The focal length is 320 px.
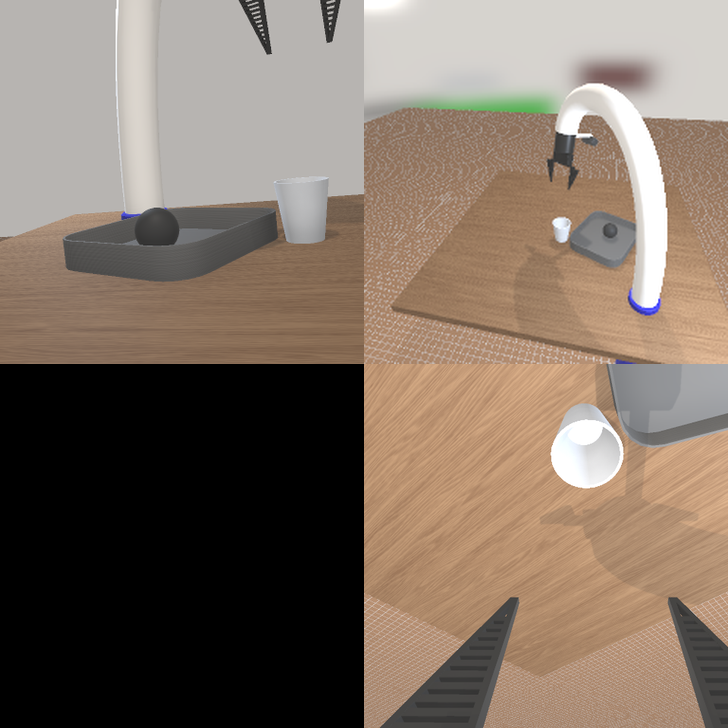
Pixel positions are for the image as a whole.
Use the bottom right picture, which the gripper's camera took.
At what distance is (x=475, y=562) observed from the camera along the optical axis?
0.50 m

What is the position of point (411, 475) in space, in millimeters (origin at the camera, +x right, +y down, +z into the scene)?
(-160, -86, 405)

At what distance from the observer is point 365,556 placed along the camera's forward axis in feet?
1.64

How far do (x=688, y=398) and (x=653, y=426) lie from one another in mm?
44

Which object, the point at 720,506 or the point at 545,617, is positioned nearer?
the point at 720,506

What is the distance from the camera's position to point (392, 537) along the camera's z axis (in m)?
0.47

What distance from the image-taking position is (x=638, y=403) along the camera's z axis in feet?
1.07

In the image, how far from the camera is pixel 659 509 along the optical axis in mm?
416

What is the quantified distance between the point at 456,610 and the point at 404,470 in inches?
10.68

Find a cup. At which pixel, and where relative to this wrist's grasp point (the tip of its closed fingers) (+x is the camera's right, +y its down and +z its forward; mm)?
(586, 448), offset (19, -141, 177)

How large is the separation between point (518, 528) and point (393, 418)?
7.41 inches

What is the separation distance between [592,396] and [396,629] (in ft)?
6.59

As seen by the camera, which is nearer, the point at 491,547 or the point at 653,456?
the point at 653,456

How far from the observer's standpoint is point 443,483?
0.41 meters

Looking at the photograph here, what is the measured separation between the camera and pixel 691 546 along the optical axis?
45.7cm

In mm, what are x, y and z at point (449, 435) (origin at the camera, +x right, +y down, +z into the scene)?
(-106, -123, 368)

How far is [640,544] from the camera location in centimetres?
46.0
